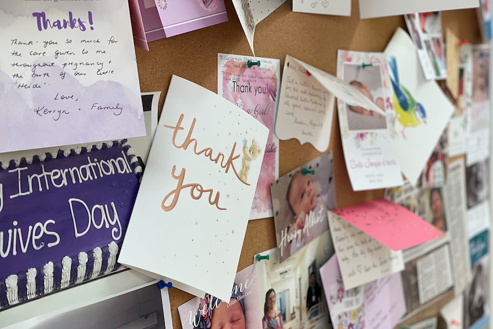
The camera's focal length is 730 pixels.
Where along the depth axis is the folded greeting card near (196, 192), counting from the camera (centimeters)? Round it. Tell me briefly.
The depth of the folded greeting card near (196, 192) is 64 centimeters.
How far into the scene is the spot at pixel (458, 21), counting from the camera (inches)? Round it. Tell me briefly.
Along the camera's viewing axis, the spot at pixel (458, 21) is 40 inches out.
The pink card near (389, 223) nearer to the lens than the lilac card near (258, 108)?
no
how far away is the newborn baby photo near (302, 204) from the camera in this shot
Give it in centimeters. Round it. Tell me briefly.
Along the camera's viewing axis, the newborn baby photo near (302, 204) is 76 centimeters out.
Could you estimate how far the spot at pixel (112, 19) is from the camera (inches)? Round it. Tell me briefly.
The spot at pixel (112, 19) lies at roughly 23 inches from the camera.
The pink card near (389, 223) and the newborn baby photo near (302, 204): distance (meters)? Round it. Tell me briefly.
Straight-line distance, the pink card near (389, 223) to the newborn baby photo near (302, 204): 0.14 meters.
